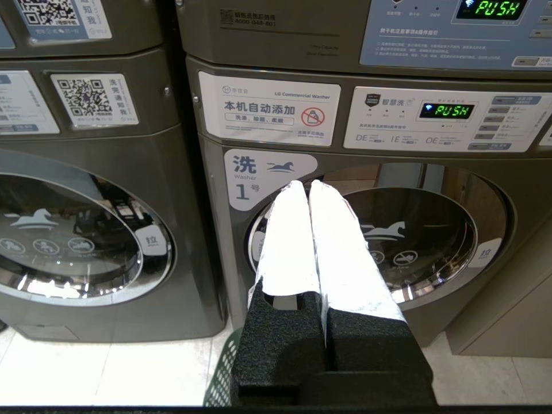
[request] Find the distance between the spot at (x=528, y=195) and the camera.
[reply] Its depth is about 66.1 cm.
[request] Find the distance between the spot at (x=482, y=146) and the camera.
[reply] Its depth is about 55.1 cm.
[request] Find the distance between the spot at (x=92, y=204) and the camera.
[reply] Its depth is about 71.7 cm.
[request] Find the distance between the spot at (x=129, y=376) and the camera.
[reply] Its depth is about 115.7 cm.
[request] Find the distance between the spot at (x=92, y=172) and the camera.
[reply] Its depth is about 64.1 cm.
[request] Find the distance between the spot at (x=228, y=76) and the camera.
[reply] Its depth is about 48.7 cm.
